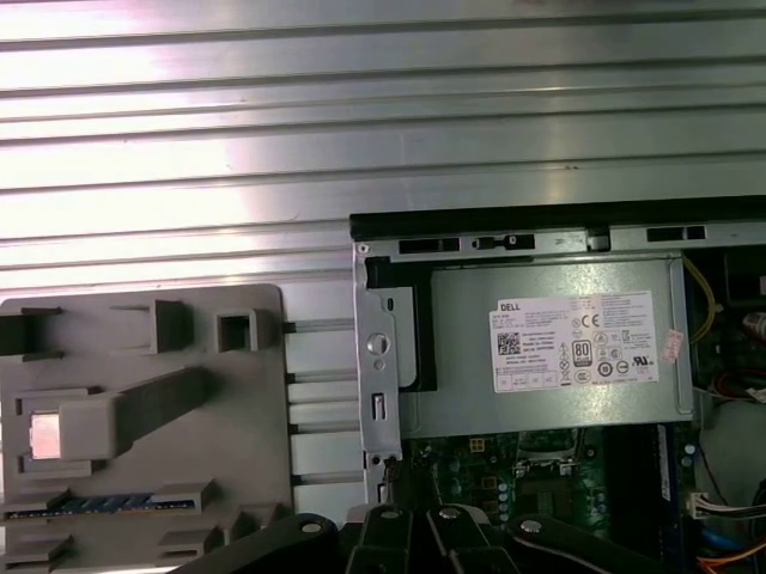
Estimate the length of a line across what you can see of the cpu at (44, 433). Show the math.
Physical size ≈ 3.5 cm
Opposite edges: (44, 410), (44, 458)
Size in pixels = 458 - 410 = 48 px
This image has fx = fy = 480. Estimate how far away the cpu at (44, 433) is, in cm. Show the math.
Depth = focal length * physical size / size in pixels = 480 * 3.5 / 48 = 35.0 cm
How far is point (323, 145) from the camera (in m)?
0.381
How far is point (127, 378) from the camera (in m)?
0.364
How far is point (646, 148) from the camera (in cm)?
38.6
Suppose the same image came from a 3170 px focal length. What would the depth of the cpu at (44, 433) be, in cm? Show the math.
Depth = focal length * physical size / size in pixels = 3170 * 3.5 / 48 = 231.1 cm
